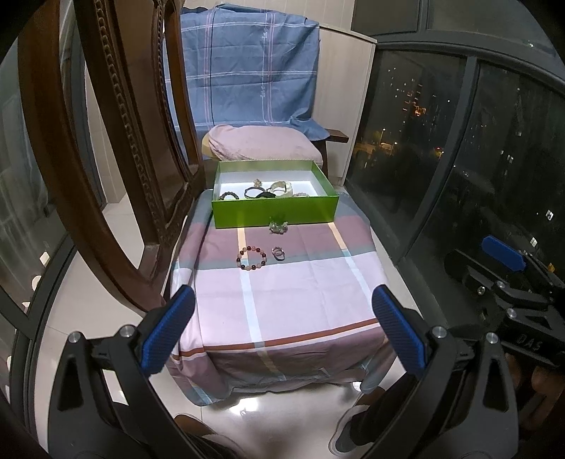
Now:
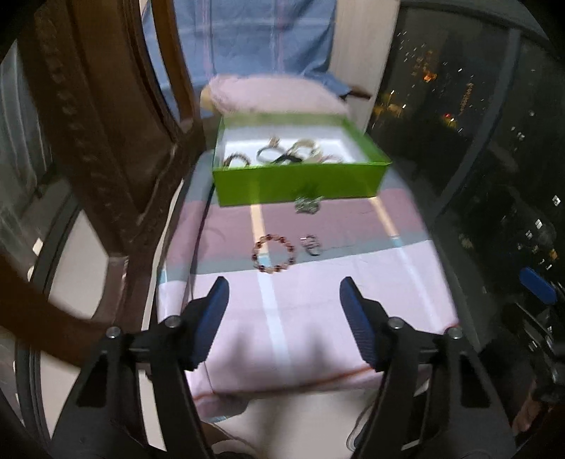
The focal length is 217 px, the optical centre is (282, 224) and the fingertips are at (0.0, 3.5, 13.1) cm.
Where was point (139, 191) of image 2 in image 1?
[166, 210]
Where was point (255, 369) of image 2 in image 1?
[233, 330]
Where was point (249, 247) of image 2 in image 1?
[234, 254]
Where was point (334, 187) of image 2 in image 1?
[299, 215]
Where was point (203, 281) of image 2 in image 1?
[202, 274]
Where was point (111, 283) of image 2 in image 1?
[147, 259]
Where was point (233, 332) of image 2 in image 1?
[220, 305]
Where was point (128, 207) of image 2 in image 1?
[161, 217]
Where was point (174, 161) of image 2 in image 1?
[186, 194]
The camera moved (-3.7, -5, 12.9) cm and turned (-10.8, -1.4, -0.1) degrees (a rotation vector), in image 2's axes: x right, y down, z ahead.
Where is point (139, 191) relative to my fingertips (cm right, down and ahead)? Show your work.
Same point in image 1: (166, 210)
Lens distortion: too large to triangulate
Estimated depth: about 18.1 cm
Right of the camera: about -14.4 cm
Down from the camera: about -3.2 cm
From the fingertips = (right, down, depth) - fingertips = (-14.4, -3.2, 18.1) - (0.0, 3.5, 13.1) = (-14.4, -6.7, 5.0) cm
Between the fingers? no
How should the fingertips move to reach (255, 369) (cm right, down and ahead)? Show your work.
Same point in image 1: (233, 330)
Lens distortion: too large to triangulate
Estimated depth: about 18.6 cm
Right of the camera: about -2.8 cm
Down from the camera: about 15.0 cm
From the fingertips = (right, down, depth) - fingertips = (-2.8, 15.0, 18.6) - (0.0, 3.5, 13.1) = (-2.8, 11.5, 5.5) cm
Between the fingers? no
